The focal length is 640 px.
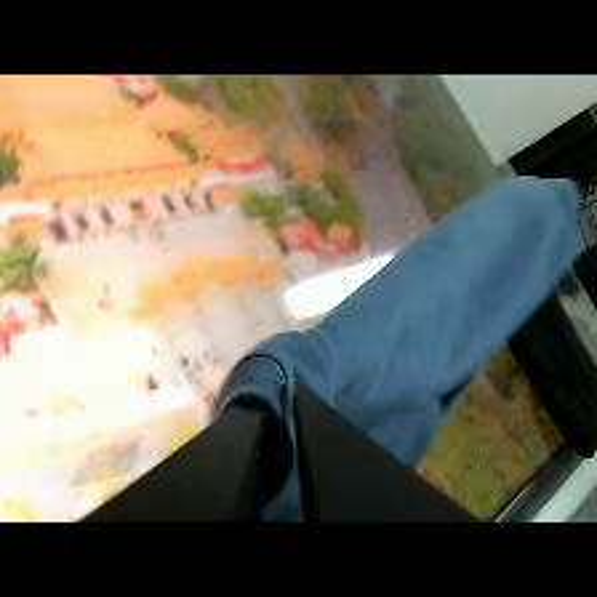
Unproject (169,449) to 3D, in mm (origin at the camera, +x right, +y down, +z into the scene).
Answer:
(-97, 124, 567)

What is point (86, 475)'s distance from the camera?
0.513 m

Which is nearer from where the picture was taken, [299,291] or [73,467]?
[73,467]

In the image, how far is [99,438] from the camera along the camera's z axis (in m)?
0.534

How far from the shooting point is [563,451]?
941 millimetres

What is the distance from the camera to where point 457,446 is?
31.57 inches

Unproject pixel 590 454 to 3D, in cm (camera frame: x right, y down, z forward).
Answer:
(46.1, 21.6, 94.7)

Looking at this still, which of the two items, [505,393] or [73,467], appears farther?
[505,393]

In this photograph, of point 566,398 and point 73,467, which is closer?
point 73,467

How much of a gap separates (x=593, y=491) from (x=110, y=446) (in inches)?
28.77

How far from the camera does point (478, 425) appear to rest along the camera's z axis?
0.847 meters

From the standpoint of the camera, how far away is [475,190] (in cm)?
112.8

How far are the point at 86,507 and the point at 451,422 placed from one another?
487mm

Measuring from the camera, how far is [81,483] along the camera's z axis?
1.667 feet

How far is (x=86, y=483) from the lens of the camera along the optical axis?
1.674 feet

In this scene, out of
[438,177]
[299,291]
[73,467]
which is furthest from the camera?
[438,177]

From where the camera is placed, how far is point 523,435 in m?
0.899

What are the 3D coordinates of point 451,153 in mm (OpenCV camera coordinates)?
(306, -275, 1131)

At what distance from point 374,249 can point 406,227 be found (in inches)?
3.83

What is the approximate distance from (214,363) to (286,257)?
0.631 ft

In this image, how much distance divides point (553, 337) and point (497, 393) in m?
0.142

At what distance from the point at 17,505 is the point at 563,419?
0.782 metres

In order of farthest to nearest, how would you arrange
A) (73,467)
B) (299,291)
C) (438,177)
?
1. (438,177)
2. (299,291)
3. (73,467)
